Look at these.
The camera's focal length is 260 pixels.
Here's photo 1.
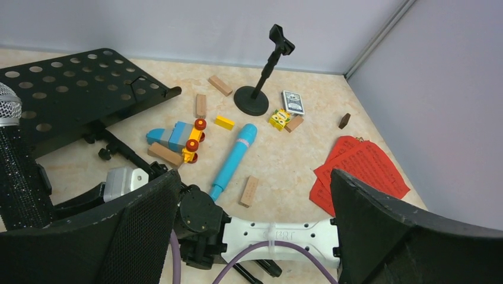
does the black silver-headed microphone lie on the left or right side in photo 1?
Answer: left
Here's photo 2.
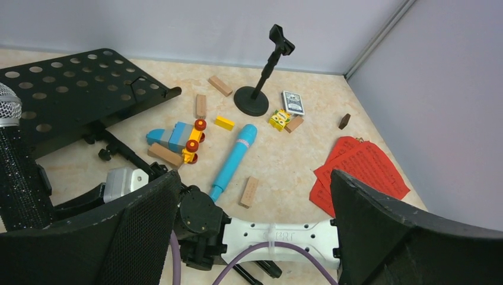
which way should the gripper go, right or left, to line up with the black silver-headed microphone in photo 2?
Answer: left
